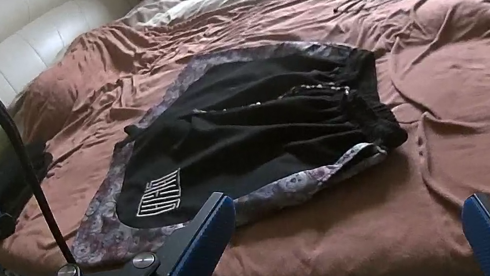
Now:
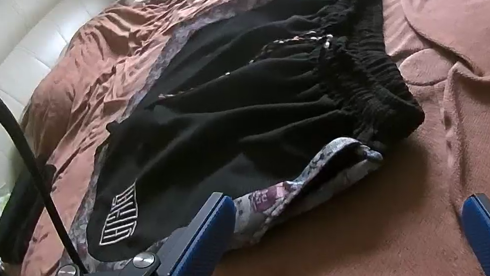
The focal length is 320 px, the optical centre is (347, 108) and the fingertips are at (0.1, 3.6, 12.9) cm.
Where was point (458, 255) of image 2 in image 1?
[429, 203]
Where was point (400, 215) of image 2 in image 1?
[395, 185]
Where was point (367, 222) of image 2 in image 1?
[374, 187]
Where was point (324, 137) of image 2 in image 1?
[348, 143]
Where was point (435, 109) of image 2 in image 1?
[412, 136]
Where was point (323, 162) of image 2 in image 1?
[353, 154]
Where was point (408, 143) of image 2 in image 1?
[397, 151]
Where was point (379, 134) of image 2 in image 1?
[384, 142]
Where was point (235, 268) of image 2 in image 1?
[285, 219]
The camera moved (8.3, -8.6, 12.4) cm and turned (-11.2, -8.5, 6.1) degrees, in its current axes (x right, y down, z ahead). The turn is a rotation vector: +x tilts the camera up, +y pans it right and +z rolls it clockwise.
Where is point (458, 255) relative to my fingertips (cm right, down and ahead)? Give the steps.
Match in image 1: (429, 203)
Lens distortion: too large to triangulate
Depth by eye ~ 21.0 cm
Right of the camera ~ 8.3 cm
Down from the camera ~ 10.9 cm
Offset = (right, down, depth) - fingertips = (8.3, 10.9, 21.0) - (0.1, 3.6, 12.9) = (8.2, 7.3, 8.1) cm
Is that point where the fingertips would close? no
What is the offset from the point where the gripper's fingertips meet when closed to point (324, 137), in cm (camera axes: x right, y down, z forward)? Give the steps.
Match in image 1: (348, 143)
Lens distortion: small
Corrected for the turn = (348, 143) rotated by (11.2, 8.5, -6.1) degrees = (396, 77)
Disparity in x = 396 - 324 = 72 px
Pixels from centre = 396 - 347 = 49 px
Depth = (focal length * move right - pixels from centre * move ahead) / disparity = (320 * 8.3 - 49 * 12.4) / 72 = (2656 - 607.6) / 72 = 2048.4 / 72 = 28.5 cm
Right of the camera = (x - centre x) * depth / focal length = (324 - 347) * 28.5 / 320 = -2.0 cm
Down from the camera = (y - centre y) * depth / focal length = (137 - 108) * 28.5 / 320 = 2.6 cm
Offset = (right, down, depth) - fingertips = (-2.0, 2.6, 28.5) - (0.1, 3.6, 12.9) = (-2.1, -1.0, 15.6) cm
Is that point where the fingertips would close? no
